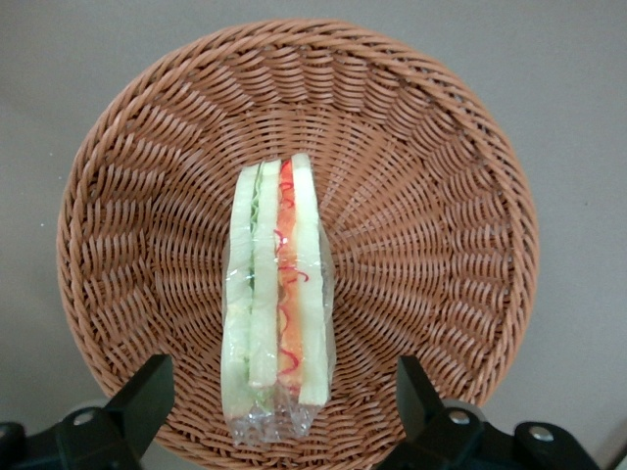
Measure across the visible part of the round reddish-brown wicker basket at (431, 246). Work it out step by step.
Real size ≈ 29.0 cm
Edges: (57, 244), (538, 244)
Size in the image = 538 − 57 = 481 px
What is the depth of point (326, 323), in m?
0.183
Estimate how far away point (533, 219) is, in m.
0.221
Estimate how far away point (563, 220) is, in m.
0.283
